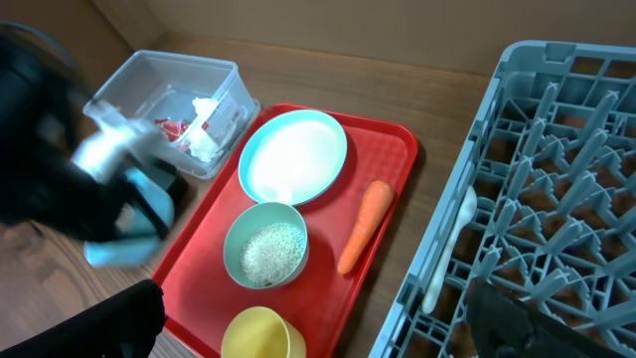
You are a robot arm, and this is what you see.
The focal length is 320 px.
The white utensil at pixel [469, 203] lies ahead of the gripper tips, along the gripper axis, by 25.4 cm.
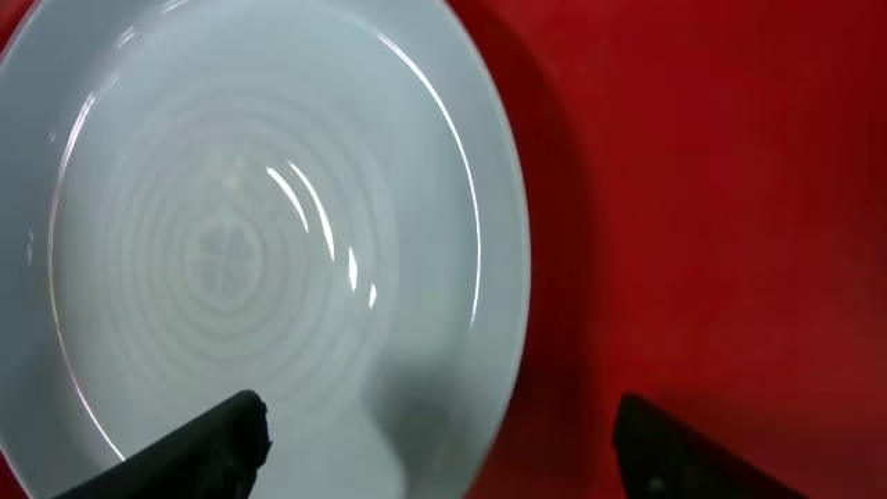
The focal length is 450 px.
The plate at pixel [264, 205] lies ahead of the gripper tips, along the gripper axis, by 5.3 cm.
